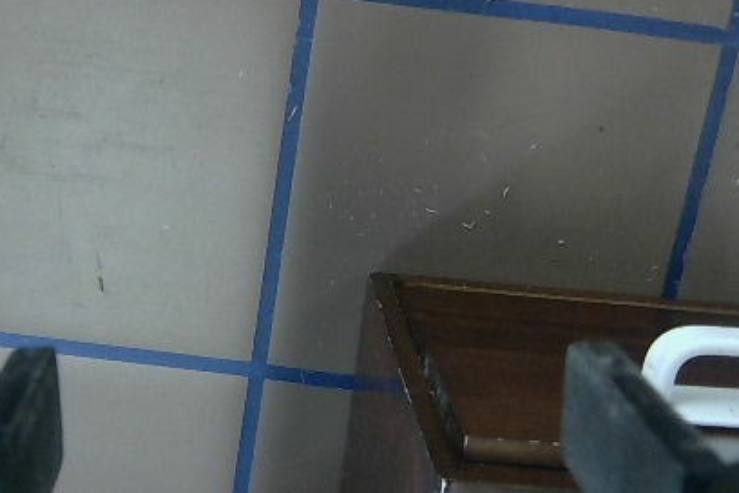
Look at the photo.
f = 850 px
Tell me which way, left or right, the TCP should go for the handle.

Should be right.

Tool tip moves 30 cm along its heading. Still short of the handle afterwards? Reply YES or NO.

NO.

